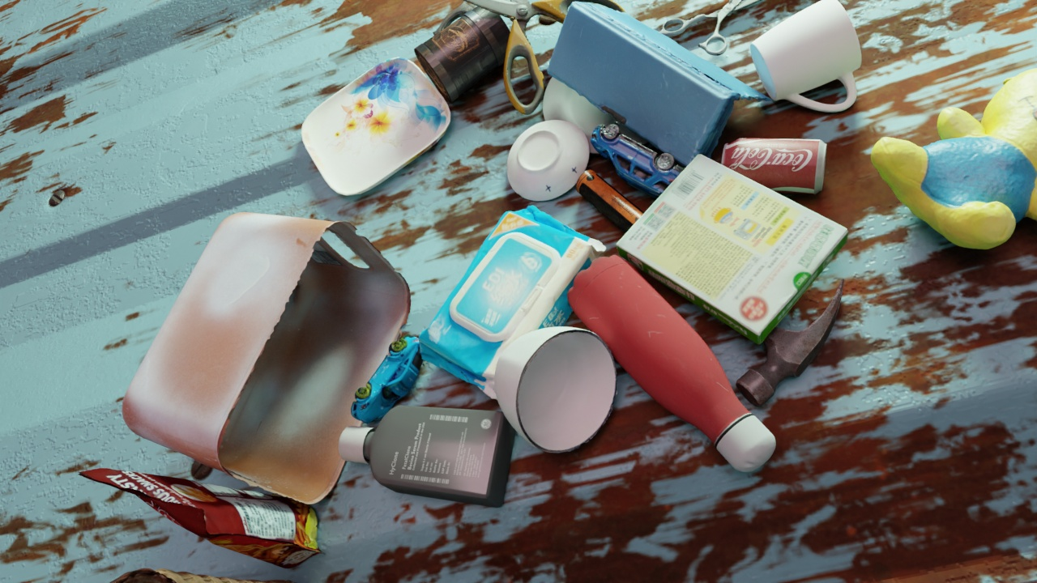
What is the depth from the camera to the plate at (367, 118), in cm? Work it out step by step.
Opposite edges: (317, 169), (434, 84)
Actual size across the view ≈ 19.2 cm
Size in pixels = sqrt((434 - 317)^2 + (169 - 84)^2) = 145 px
Focal length ≈ 740 px
Depth = focal length * actual size / size in pixels = 740 * 19.2 / 145 = 98.0 cm
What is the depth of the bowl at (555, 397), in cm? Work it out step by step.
Opposite edges: (555, 326), (555, 453)
Actual size across the view ≈ 11.8 cm
Size in pixels = 453 - 326 = 127 px
Depth = focal length * actual size / size in pixels = 740 * 11.8 / 127 = 68.8 cm
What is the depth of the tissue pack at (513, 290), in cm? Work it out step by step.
Opposite edges: (563, 224), (458, 378)
Actual size across the view ≈ 19.4 cm
Size in pixels = sqrt((563 - 458)^2 + (378 - 224)^2) = 186 px
Depth = focal length * actual size / size in pixels = 740 * 19.4 / 186 = 77.2 cm
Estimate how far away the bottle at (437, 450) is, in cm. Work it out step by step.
Opposite edges: (339, 438), (510, 464)
Actual size across the view ≈ 17.1 cm
Size in pixels = sqrt((510 - 339)^2 + (464 - 438)^2) = 173 px
Depth = focal length * actual size / size in pixels = 740 * 17.1 / 173 = 73.1 cm
